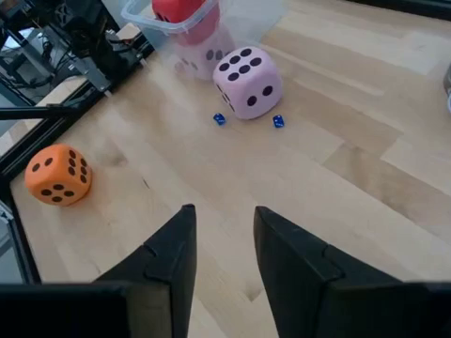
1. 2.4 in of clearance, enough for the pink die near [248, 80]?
No.
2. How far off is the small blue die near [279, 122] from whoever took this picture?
17.9 in.
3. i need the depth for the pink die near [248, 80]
16.8 in.
